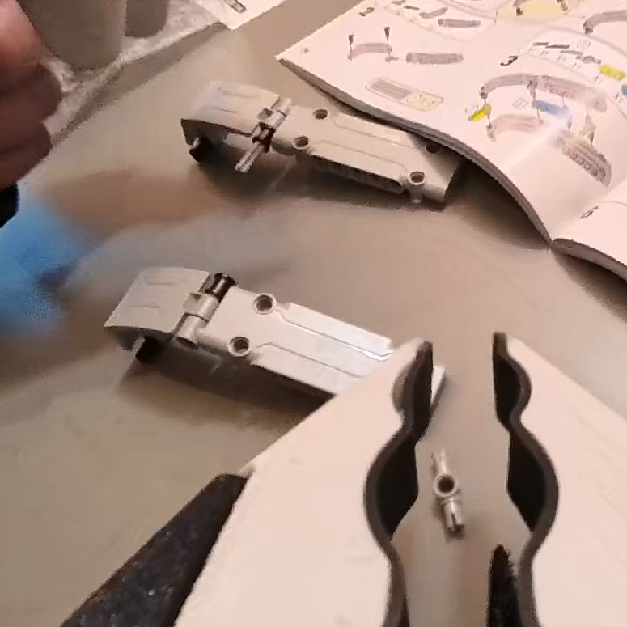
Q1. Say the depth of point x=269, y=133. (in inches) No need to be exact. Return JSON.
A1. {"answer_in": 11}

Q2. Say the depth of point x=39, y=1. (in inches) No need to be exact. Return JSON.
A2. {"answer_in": 9}

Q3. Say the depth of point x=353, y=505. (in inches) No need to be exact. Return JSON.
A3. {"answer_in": 3}

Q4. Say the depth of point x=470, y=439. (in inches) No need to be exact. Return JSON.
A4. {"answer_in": 7}

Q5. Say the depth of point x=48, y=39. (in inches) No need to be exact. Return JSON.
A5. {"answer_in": 9}

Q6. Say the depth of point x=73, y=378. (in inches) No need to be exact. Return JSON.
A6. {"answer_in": 10}

